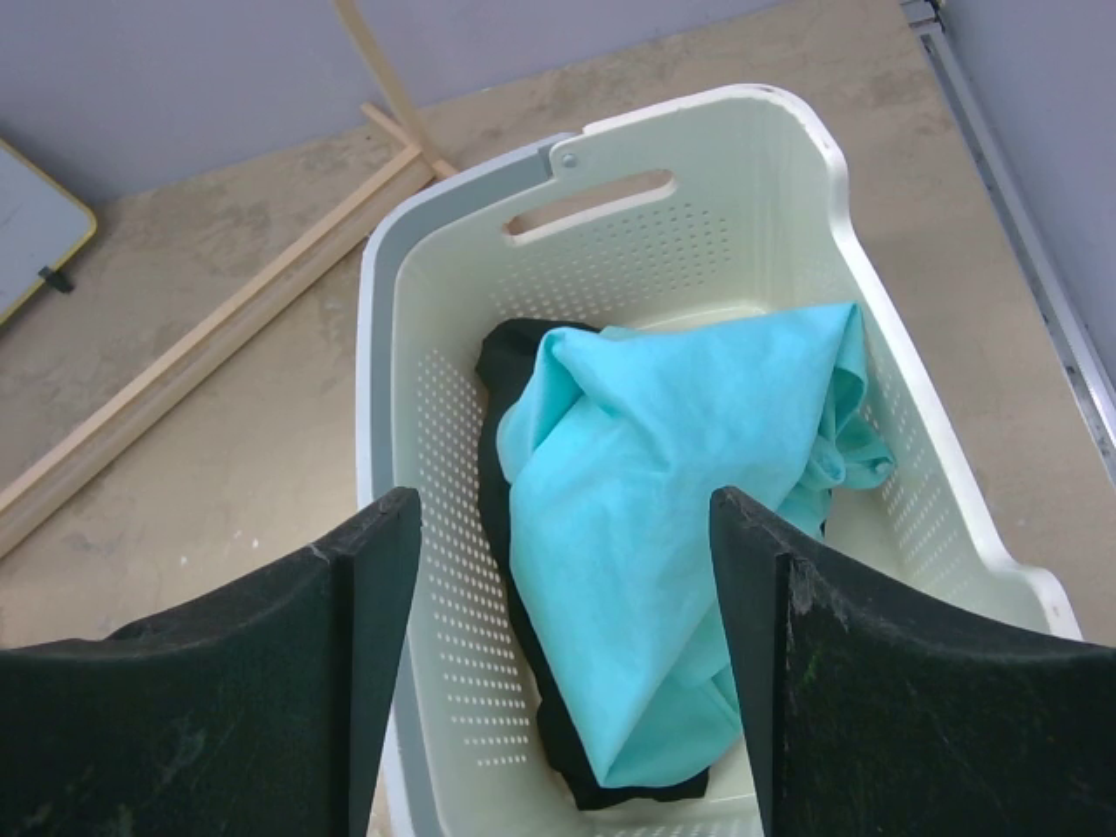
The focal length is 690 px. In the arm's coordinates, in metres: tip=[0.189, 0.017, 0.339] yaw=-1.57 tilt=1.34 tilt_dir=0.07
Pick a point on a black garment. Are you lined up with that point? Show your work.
Black garment: pixel (506, 365)
Where the gripper would land if it went straight down: (686, 637)
Error right in the picture ≈ -0.113 m
Error up in the picture ≈ 0.190 m
Picture right, in the arm's axes = (cos(yaw), sin(yaw)) = (cos(-1.57), sin(-1.57)) = (0.001, -1.000)
Picture up, in the arm's axes = (-sin(yaw), cos(yaw)) = (1.000, 0.001)
Move = error right × picture right + error up × picture up = -0.113 × (0.001, -1.000) + 0.190 × (1.000, 0.001) = (0.190, 0.113) m
Target = tip + move = (0.189, 0.017) + (0.190, 0.113) = (0.379, 0.130) m
Length of the move = √(0.190² + 0.113²) = 0.221 m
Lined up (within 0.02 m)? 0.221 ≥ 0.02, so no
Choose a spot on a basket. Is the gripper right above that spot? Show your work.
Basket: pixel (741, 234)
Where the gripper would land if it went straight down: (686, 637)
Error right in the picture ≈ 0.053 m
Error up in the picture ≈ 0.262 m
Picture right, in the arm's axes = (cos(yaw), sin(yaw)) = (cos(-1.57), sin(-1.57)) = (0.001, -1.000)
Picture up, in the arm's axes = (-sin(yaw), cos(yaw)) = (1.000, 0.001)
Move = error right × picture right + error up × picture up = 0.053 × (0.001, -1.000) + 0.262 × (1.000, 0.001) = (0.262, -0.053) m
Target = tip + move = (0.189, 0.017) + (0.262, -0.053) = (0.451, -0.036) m
Length of the move = √(0.262² + (-0.053)²) = 0.267 m
Lined up (within 0.02 m)? 0.267 ≥ 0.02, so no
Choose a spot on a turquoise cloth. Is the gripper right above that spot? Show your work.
Turquoise cloth: pixel (630, 422)
Where the gripper would land if it went straight down: (686, 637)
Error right in the picture ≈ -0.015 m
Error up in the picture ≈ 0.099 m
Picture right, in the arm's axes = (cos(yaw), sin(yaw)) = (cos(-1.57), sin(-1.57)) = (0.001, -1.000)
Picture up, in the arm's axes = (-sin(yaw), cos(yaw)) = (1.000, 0.001)
Move = error right × picture right + error up × picture up = -0.015 × (0.001, -1.000) + 0.099 × (1.000, 0.001) = (0.099, 0.015) m
Target = tip + move = (0.189, 0.017) + (0.099, 0.015) = (0.288, 0.032) m
Length of the move = √(0.099² + 0.015²) = 0.100 m
Lined up (within 0.02 m)? 0.100 ≥ 0.02, so no
